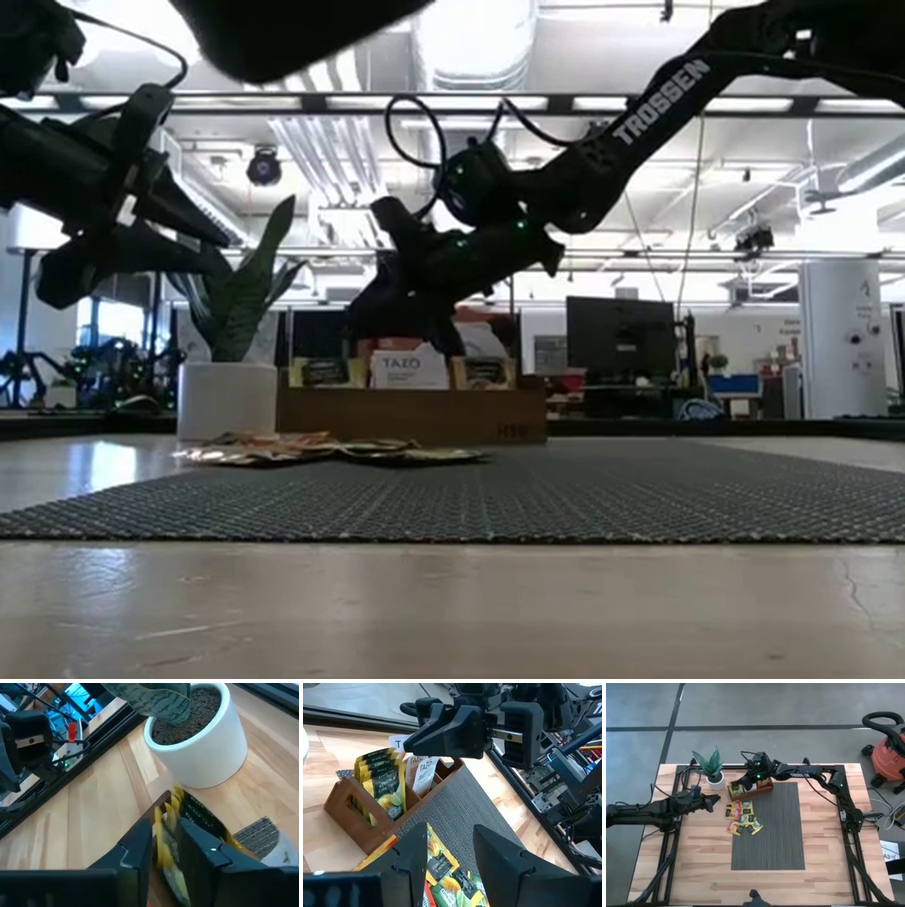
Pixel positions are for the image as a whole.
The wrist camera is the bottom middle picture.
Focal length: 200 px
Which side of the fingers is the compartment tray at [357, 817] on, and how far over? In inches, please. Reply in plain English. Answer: Probably 3.6 in to the left.
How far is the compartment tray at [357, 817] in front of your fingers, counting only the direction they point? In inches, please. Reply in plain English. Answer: About 3.8 in along the axis.
